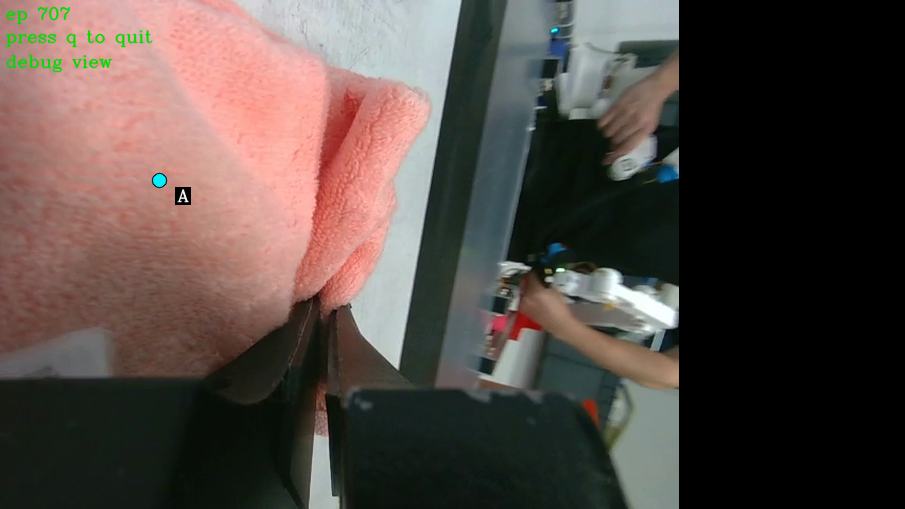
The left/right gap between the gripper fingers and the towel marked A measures 3 centimetres left.
